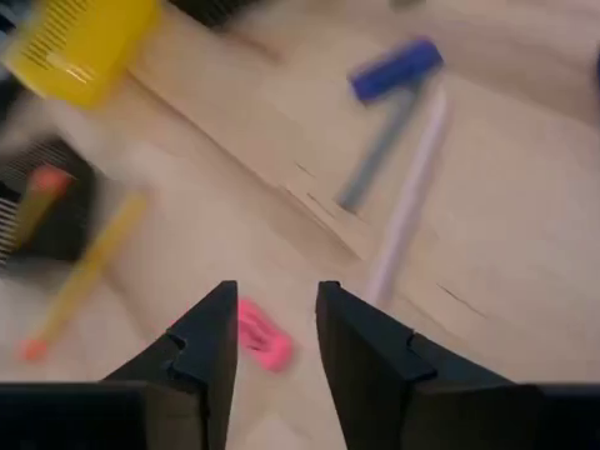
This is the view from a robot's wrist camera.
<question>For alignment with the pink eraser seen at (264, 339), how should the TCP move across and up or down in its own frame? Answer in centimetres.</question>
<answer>The gripper should go 0.1 cm right and 8.2 cm down.</answer>
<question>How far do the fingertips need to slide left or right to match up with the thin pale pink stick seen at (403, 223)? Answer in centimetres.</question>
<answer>Just about 7.3 cm right.</answer>
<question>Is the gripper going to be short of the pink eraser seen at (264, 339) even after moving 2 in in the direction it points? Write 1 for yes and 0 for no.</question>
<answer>1</answer>
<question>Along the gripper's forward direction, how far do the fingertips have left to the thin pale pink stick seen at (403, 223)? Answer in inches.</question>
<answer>4.1 in ahead.</answer>
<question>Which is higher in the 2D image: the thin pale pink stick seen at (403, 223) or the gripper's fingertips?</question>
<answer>In the 2D image, the thin pale pink stick seen at (403, 223) appears higher than the gripper's fingertips.</answer>
